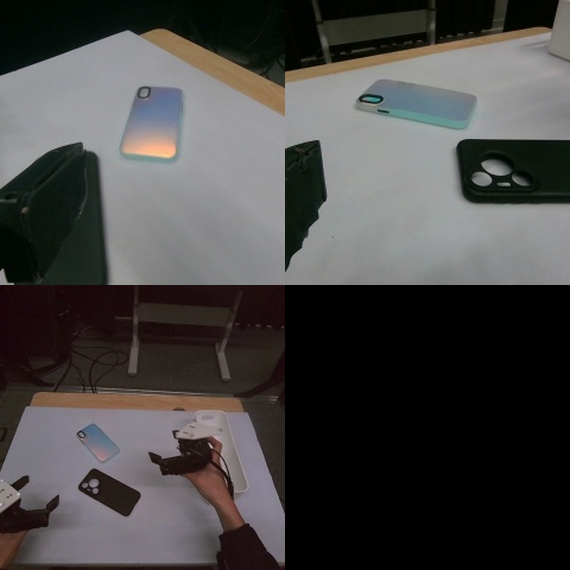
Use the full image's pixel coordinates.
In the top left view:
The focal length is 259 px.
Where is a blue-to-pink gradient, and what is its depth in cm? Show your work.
Location: (152, 121)
Edges: (127, 120), (180, 125)
Size in pixels = sqrt((180 - 127)**2 + (125 - 120)**2) = 53 px
True size ~ 7.6 cm
Depth = focal length * true size / size in pixels = 259 * 7.6 / 53 = 37.1 cm
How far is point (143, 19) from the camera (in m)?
1.474
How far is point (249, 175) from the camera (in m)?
0.312
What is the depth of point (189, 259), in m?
0.244
